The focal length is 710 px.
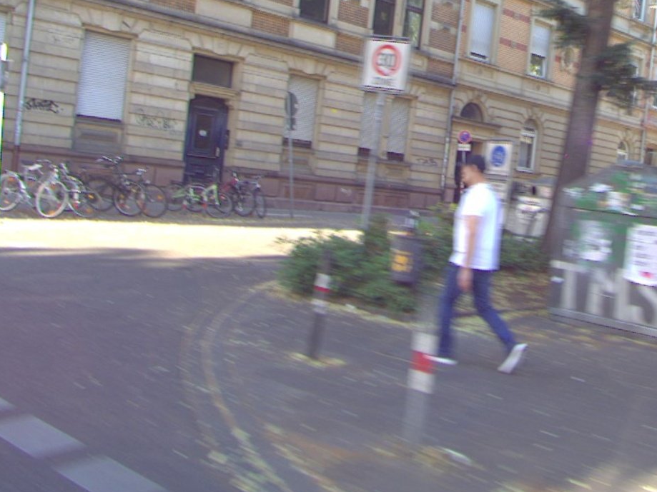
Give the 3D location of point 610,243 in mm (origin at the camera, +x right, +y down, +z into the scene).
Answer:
(3002, -6, 7170)

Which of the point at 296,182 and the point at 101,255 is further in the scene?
the point at 296,182

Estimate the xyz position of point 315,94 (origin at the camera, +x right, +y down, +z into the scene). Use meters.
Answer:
(-0.35, -4.48, 21.89)

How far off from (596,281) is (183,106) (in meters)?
14.6

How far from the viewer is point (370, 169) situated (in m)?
23.1

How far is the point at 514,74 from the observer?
25758 mm

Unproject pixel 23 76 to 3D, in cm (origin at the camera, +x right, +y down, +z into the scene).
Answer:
(-680, -378, 1759)

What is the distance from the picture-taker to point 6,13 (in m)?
17.5

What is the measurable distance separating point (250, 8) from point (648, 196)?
15434mm

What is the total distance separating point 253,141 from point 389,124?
4823mm

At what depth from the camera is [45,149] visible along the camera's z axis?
18017 mm

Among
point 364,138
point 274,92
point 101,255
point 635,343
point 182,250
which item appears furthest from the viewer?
point 364,138

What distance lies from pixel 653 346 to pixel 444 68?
18560mm

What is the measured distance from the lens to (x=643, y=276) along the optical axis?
273 inches

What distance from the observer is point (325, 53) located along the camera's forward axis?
2131cm

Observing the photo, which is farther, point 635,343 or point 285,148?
point 285,148

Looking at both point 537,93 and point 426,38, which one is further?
point 537,93

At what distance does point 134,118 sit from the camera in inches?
750

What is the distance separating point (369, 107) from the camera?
22952mm

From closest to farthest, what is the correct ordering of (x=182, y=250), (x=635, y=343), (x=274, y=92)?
1. (x=635, y=343)
2. (x=182, y=250)
3. (x=274, y=92)

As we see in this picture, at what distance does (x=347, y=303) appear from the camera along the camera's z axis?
7.87 meters

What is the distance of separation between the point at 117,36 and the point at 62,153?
10.2 ft

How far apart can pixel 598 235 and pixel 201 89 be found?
1452 cm
